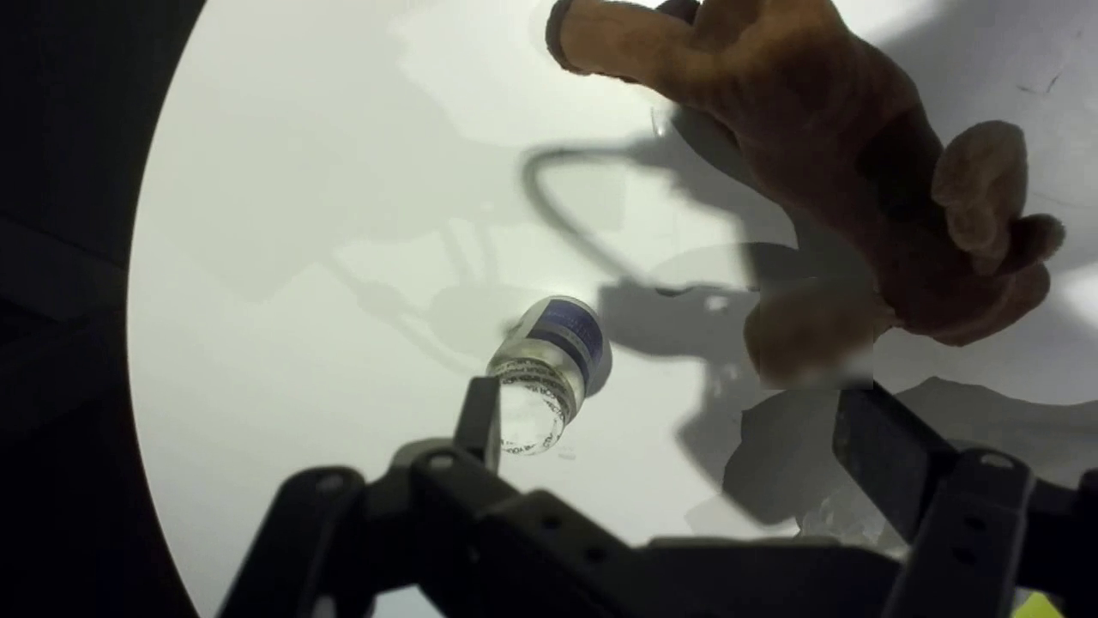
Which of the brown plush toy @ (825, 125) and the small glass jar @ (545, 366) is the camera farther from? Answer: the small glass jar
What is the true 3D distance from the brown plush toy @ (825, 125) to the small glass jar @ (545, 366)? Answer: 140 millimeters
